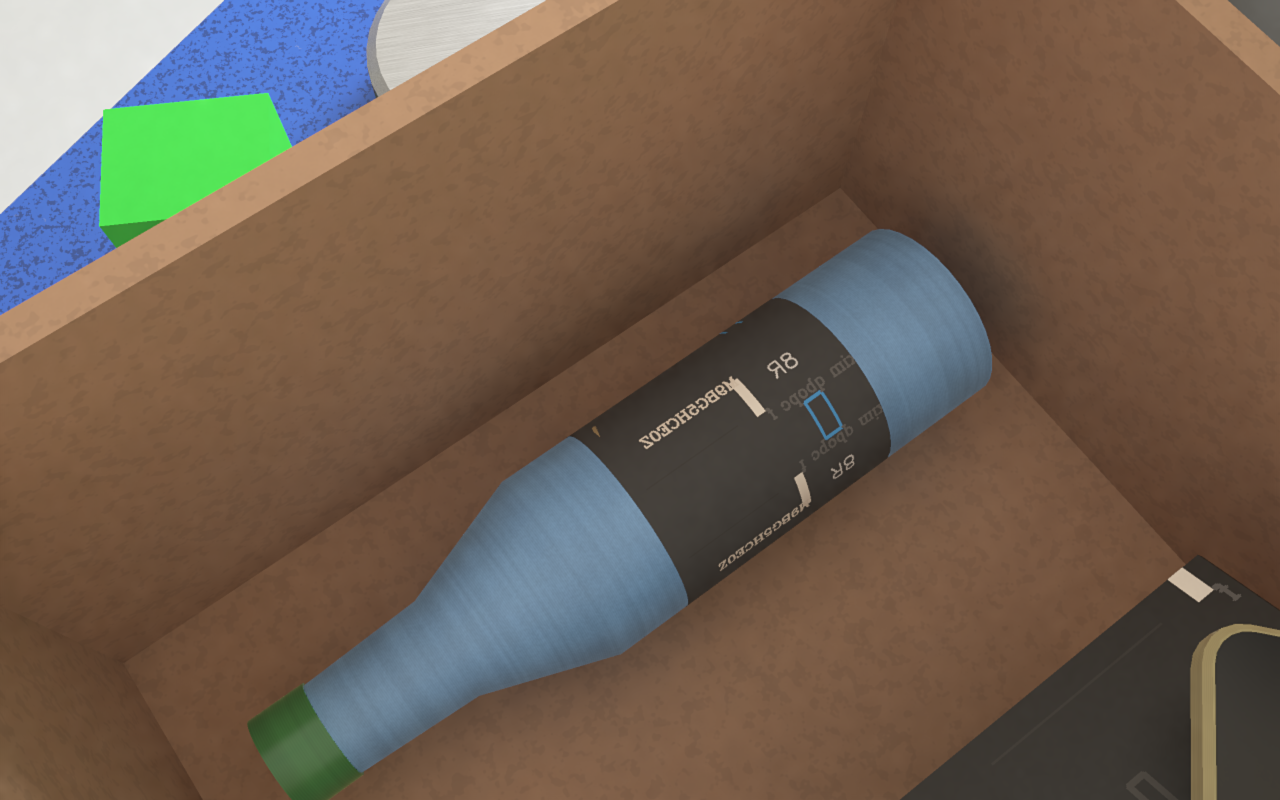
Query: Who is nearer to the camera, the surface at (799, 368) or the surface at (13, 183)?
Result: surface at (799, 368)
Query: what is distance of the bottle at (651, 504) to the camera
Measure in centimeters. No need to be exact.
Result: 33
Query: How far does the bottle at (651, 504) sit from the surface at (1054, 361) (centimeters)? No need to be exact.
Result: 14
Query: Is the surface at (161, 154) nearer than 17 centimetres to the camera or not? True or false?
Result: False
Query: Estimate the real-world distance between the surface at (987, 215) and the surface at (161, 154). Measure in centimeters. No need to be exact.
Result: 24
Query: Find the depth of the surface at (987, 215). Measure in centimeters. No need to be exact.
Result: 37
